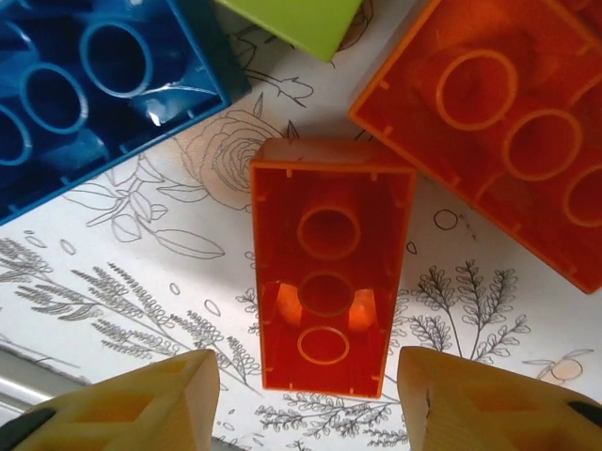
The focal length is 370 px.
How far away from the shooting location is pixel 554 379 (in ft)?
0.386

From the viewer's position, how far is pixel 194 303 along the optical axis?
117mm

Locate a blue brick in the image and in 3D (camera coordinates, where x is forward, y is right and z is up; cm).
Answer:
(86, 85), at (6.8, -4.1, 2.6)

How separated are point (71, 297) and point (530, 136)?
0.453ft

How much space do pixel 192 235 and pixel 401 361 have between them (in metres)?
0.066

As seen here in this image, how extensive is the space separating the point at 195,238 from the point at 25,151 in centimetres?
4.5

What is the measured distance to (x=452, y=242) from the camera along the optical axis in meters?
0.099

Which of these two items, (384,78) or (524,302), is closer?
(384,78)

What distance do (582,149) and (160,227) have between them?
101 millimetres

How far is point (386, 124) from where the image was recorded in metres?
0.070

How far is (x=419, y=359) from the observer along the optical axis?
81mm

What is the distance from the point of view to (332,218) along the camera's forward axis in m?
0.085

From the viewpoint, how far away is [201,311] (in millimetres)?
119

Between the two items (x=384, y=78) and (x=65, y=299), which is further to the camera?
(x=65, y=299)

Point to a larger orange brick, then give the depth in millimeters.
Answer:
(508, 123), 66 millimeters

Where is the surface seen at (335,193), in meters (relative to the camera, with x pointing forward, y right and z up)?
(0.079, 0.007, 0.007)

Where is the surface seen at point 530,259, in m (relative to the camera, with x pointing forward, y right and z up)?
(0.099, 0.062, -0.009)

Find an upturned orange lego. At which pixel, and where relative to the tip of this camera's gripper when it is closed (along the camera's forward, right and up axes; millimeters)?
(328, 266), offset (-11, 4, 26)

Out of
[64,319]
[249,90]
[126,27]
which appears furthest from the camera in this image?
[64,319]

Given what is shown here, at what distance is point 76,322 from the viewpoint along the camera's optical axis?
12.7 centimetres
